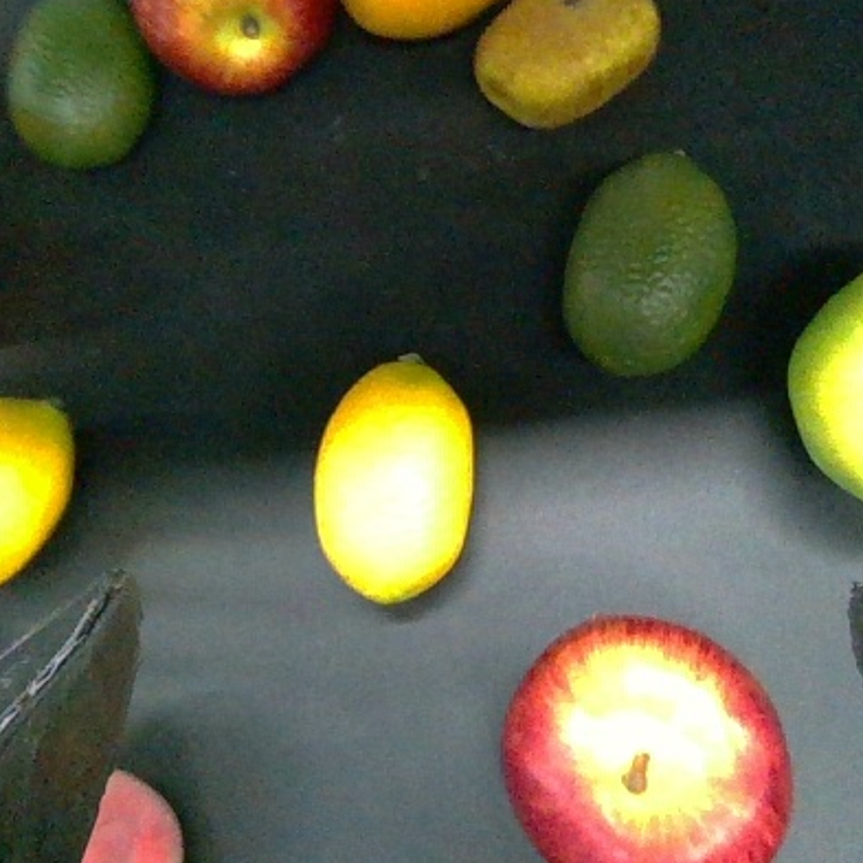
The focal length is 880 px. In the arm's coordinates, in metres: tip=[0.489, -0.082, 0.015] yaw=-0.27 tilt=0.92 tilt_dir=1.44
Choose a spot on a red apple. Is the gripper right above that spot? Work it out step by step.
Red apple: at (648, 778)
Spot straight below the gripper: (535, 698)
Offset right in the image ≈ 0.029 m
Offset up in the image ≈ -0.020 m
Image right, in the arm's axes = (cos(yaw), sin(yaw)) = (cos(-0.27), sin(-0.27)) = (0.964, -0.267)
Image up, in the arm's axes = (-sin(yaw), cos(yaw)) = (0.267, 0.964)
Move = offset right * image right + offset up * image up = 0.029 * (0.964, -0.267) + (-0.020) * (0.267, 0.964) = (0.023, -0.027) m
Target = tip + move = (0.489, -0.082) + (0.023, -0.027) = (0.512, -0.109) m
Distance to move = sqrt(0.023^2 + (-0.027)^2) = 0.035 m
Lined up (within 0.02 m)? 0.035 >= 0.02, so no
